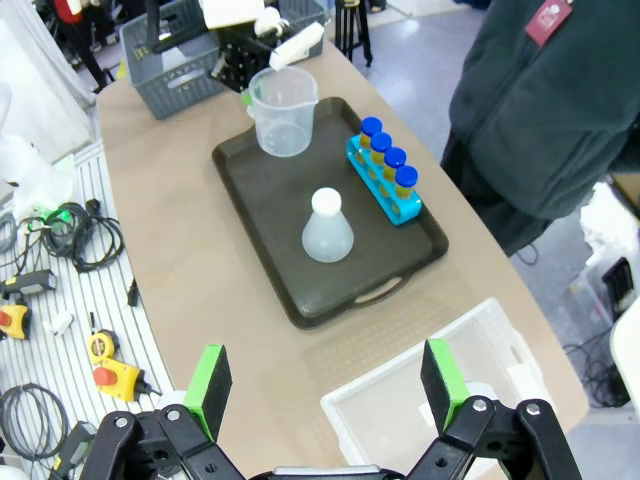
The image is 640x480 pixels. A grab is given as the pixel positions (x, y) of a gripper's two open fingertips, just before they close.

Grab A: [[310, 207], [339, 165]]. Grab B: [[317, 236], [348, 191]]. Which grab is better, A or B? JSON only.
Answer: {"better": "B", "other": "slips"}

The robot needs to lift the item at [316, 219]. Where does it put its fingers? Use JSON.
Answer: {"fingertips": [[302, 221], [351, 202]]}

